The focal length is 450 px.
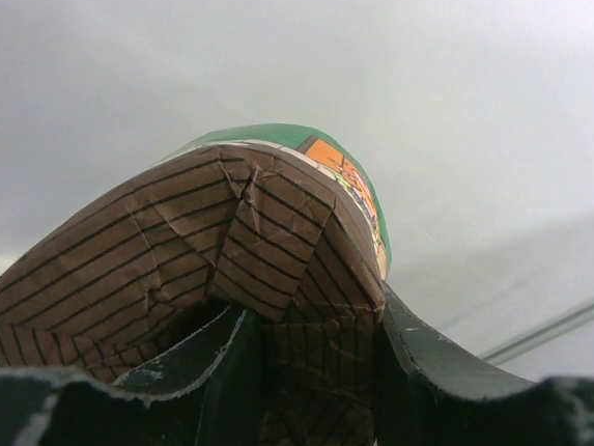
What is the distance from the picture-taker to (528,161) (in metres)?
0.449

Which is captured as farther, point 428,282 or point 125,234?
point 428,282

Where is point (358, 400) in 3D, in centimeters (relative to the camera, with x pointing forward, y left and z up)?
(11.4, -1.6, -4.6)

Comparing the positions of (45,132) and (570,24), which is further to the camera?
(570,24)

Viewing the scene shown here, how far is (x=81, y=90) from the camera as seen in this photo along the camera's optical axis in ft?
0.957

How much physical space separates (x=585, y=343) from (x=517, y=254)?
0.374m

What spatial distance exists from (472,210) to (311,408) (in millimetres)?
427

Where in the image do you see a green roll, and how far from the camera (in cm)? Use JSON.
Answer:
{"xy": [220, 245], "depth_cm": 11.1}

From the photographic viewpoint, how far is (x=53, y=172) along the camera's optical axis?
33.3cm

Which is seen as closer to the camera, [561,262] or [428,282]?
[428,282]

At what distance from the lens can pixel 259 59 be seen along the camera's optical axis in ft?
0.988

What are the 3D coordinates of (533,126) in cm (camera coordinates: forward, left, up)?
(41.0, -22.3, 9.1)

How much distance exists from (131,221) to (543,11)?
342 mm

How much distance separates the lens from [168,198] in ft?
0.364

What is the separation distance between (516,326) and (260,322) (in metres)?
0.837

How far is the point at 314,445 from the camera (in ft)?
0.394

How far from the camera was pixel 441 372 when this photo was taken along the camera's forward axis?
73 millimetres

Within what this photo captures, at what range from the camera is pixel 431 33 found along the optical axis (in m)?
0.314
